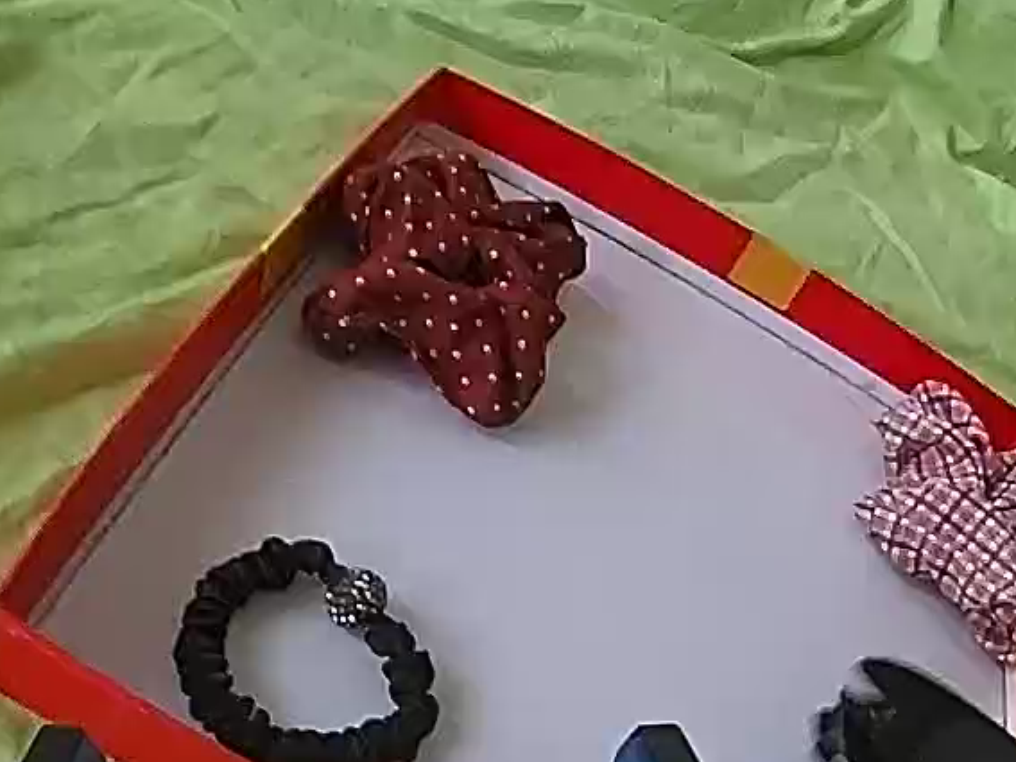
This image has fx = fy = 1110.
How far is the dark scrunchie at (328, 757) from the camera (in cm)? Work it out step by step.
True size: about 5.8 cm
Opposite edges: (194, 594), (426, 738)
Size in pixels = sqrt((426 - 194)^2 + (738 - 594)^2) = 273 px
Distance from the camera = focal length * true size / size in pixels = 1110 * 5.8 / 273 = 23.6 cm
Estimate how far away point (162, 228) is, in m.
0.315
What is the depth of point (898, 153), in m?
0.540
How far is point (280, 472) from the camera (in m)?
0.268
